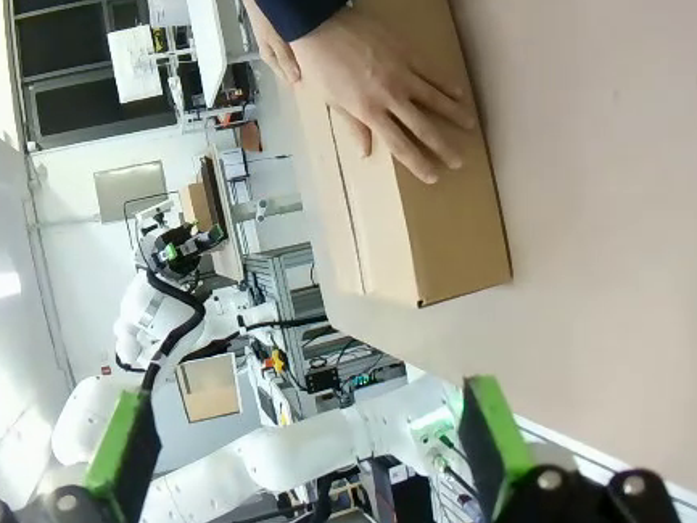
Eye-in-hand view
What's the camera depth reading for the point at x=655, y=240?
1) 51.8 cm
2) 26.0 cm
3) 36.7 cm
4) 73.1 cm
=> 3
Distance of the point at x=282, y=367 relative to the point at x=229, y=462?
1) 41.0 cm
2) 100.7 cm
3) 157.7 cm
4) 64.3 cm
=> 3
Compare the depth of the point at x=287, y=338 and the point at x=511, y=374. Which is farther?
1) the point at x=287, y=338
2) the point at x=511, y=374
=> 1
